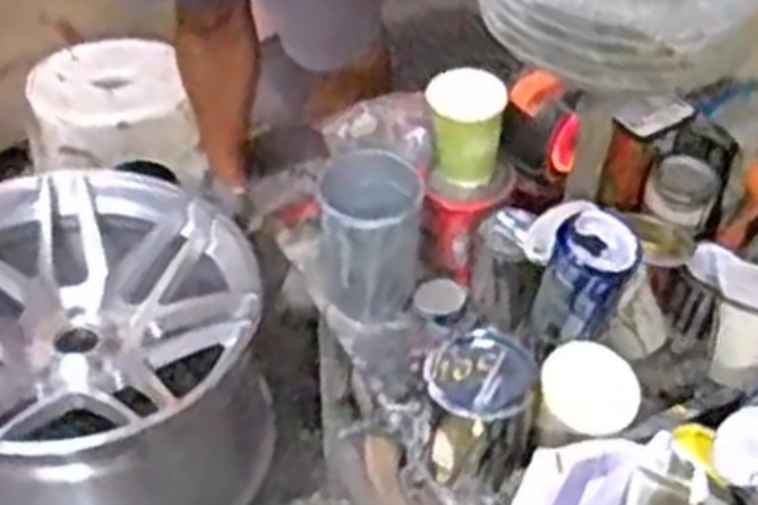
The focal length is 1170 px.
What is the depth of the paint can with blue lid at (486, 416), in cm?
107.2
